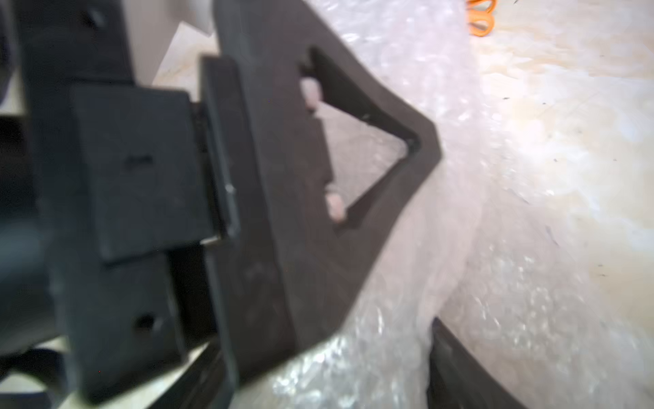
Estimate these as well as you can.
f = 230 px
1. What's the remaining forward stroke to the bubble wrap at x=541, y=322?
approximately 2.3 cm
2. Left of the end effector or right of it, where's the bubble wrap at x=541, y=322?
right
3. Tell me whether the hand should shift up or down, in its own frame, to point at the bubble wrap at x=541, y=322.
down
